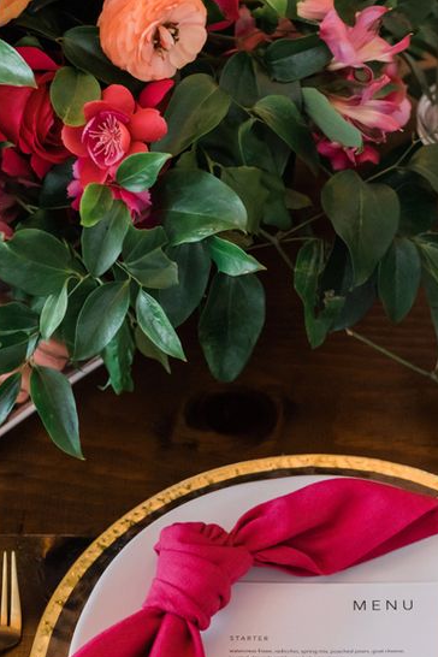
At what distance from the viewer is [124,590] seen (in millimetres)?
689

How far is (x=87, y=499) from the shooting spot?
78 centimetres

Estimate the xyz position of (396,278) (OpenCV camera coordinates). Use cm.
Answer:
(10, -3, 75)

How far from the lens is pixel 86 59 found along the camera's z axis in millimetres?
684

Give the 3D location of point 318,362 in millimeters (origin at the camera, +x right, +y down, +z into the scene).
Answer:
(65, 22, 846)

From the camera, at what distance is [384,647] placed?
667mm

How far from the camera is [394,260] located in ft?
2.48

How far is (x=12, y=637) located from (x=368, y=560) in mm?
198

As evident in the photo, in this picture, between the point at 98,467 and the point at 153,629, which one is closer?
the point at 153,629

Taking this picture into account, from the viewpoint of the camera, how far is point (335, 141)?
0.71m

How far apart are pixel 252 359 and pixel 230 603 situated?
20 cm

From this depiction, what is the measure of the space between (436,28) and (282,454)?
32 cm

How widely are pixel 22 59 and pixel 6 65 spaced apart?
0.04 ft

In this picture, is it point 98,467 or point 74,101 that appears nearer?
point 74,101

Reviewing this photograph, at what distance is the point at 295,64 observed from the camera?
2.38 ft

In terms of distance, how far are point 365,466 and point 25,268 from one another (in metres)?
0.23

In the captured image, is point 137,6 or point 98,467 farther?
point 98,467

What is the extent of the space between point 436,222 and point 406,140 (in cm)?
20

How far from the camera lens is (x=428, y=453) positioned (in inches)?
30.8

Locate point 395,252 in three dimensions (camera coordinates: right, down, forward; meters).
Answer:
(0.10, -0.04, 0.76)

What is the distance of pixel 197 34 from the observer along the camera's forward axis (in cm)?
67
